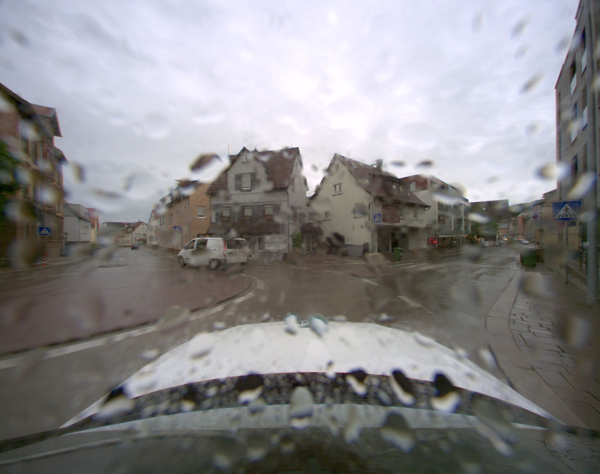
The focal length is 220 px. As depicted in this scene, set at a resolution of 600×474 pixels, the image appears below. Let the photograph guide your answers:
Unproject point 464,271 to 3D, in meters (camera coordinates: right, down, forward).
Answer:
(8.20, 1.82, 11.48)

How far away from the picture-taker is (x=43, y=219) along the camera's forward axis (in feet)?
73.9

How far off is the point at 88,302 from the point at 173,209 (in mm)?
29623

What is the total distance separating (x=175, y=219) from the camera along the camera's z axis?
100 ft

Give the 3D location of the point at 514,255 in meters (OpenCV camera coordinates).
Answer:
(8.97, 0.83, 9.55)

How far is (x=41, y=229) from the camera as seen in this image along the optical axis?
20322 millimetres

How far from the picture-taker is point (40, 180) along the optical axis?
22278 millimetres

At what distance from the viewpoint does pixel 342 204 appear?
22.9m

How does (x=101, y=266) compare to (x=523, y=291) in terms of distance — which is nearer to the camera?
(x=523, y=291)

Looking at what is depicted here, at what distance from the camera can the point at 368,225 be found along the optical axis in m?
20.5

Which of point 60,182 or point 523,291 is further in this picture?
point 60,182

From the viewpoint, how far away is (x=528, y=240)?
367 inches

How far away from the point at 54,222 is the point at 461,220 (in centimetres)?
6048

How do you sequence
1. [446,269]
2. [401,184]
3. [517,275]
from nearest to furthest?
[517,275]
[446,269]
[401,184]

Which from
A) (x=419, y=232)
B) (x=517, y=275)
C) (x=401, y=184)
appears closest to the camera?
(x=517, y=275)

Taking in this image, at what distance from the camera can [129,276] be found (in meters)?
9.89

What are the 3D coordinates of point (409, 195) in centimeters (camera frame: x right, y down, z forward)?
(1252, -465, 2664)

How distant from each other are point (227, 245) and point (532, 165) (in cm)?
1401

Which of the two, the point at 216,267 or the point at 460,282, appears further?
the point at 216,267

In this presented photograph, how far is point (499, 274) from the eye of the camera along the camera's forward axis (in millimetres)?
10740

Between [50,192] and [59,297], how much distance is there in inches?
1136

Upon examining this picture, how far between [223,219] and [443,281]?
16242 mm

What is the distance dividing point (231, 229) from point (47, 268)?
12671 mm
